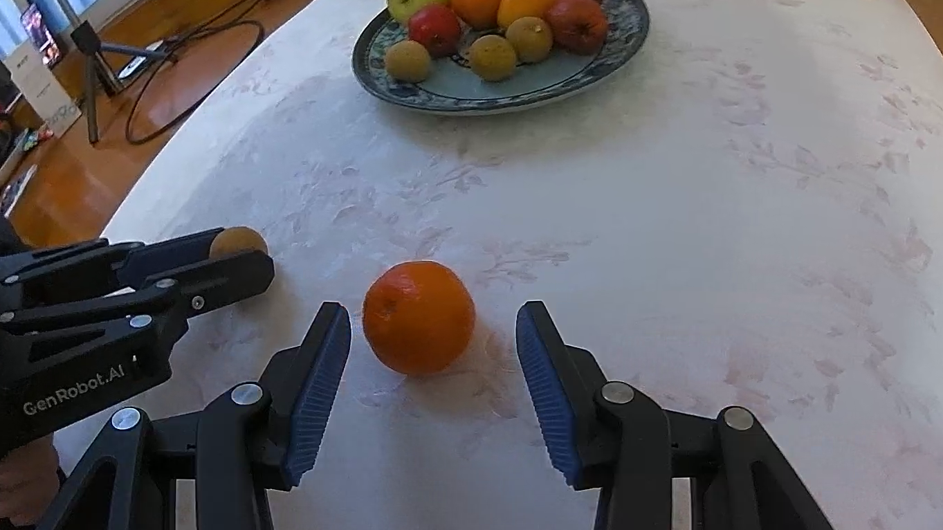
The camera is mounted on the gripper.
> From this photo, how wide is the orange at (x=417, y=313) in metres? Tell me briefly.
About 0.033m across.
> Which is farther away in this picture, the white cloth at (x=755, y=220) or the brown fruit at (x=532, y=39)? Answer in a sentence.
The brown fruit is deeper.
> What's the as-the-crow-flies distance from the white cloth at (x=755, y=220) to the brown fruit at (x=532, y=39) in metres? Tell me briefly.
Close to 0.133m.
